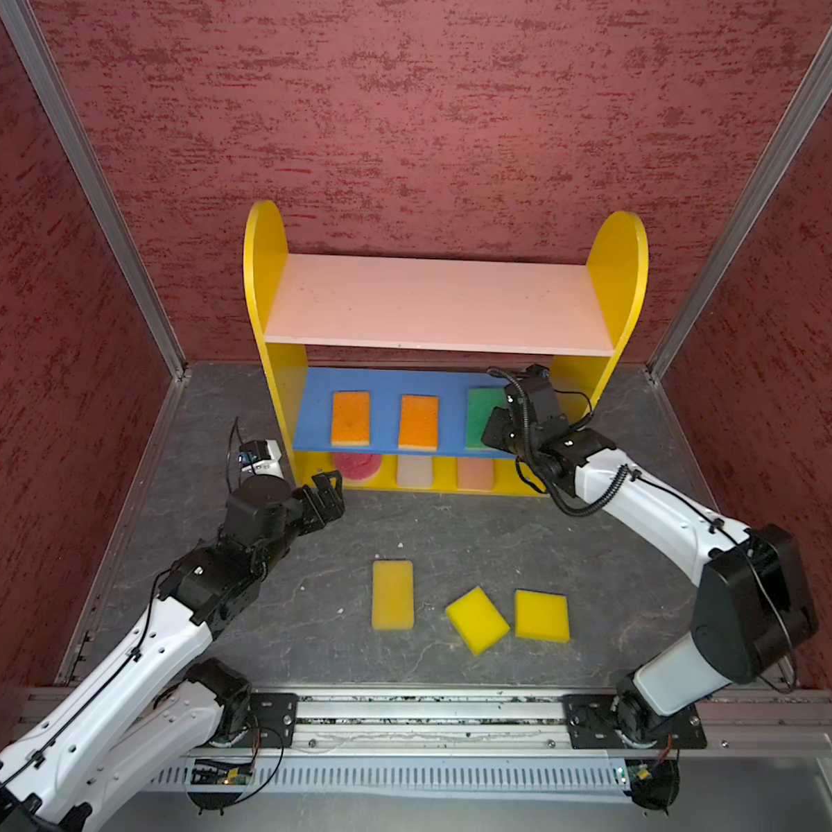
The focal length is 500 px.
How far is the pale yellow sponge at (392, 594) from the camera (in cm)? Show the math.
True size ≈ 11.7 cm
Opposite edges: (392, 559), (392, 630)
Apparent size = 630 − 559 = 71 px
Depth = focal length × true size / apparent size = 500 × 11.7 / 71 = 82.4 cm
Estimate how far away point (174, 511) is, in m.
0.98
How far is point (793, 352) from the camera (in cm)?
85.7
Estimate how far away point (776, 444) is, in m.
0.89
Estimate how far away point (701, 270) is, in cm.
105.7
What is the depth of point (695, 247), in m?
1.04
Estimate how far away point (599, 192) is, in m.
0.93
